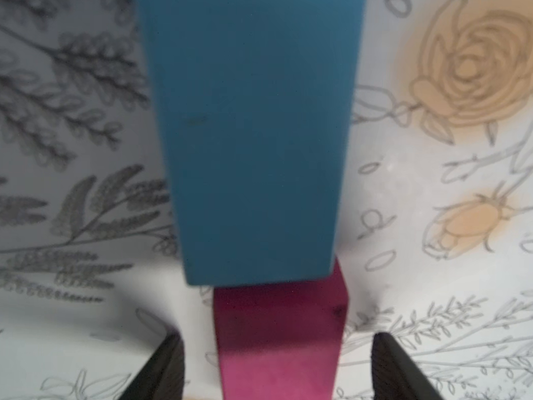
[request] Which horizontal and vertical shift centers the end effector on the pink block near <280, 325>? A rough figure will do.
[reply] Just 0.00 meters to the right and 0.03 meters up.
